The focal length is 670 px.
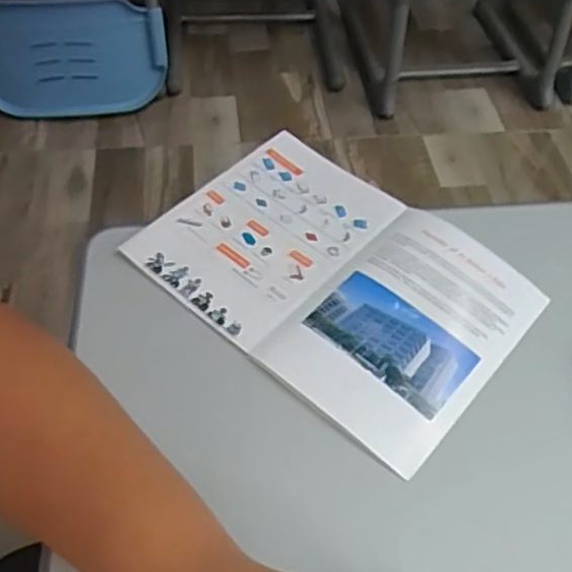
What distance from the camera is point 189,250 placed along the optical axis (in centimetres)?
41.9

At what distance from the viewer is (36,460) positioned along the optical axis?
271 millimetres

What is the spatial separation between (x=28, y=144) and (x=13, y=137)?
0.034m

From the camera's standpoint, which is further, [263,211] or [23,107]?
[23,107]

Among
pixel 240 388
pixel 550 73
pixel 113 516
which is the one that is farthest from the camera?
pixel 550 73

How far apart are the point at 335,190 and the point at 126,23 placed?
100.9cm

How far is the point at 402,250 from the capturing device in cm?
40.7

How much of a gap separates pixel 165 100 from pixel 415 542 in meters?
1.293

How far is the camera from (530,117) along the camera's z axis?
1438 millimetres

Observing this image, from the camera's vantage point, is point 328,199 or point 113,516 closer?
point 113,516

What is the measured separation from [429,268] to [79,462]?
226mm

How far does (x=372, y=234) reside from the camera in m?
0.425

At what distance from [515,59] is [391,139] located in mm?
377

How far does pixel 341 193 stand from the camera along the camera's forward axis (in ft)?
1.462

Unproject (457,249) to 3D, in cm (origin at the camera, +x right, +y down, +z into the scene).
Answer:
(10.6, -2.3, 40.8)

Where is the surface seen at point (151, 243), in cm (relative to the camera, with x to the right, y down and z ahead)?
(-8.2, -2.7, 42.0)

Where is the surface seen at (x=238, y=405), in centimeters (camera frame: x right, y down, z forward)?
(-2.6, 6.7, 38.1)

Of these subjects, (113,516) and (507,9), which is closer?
(113,516)

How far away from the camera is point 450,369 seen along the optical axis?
0.365 meters

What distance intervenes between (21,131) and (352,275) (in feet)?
3.931

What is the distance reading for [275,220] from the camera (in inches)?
17.11

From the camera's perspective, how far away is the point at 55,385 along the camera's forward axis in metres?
0.302

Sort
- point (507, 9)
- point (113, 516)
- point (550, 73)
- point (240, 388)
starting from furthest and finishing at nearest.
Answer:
point (507, 9), point (550, 73), point (240, 388), point (113, 516)
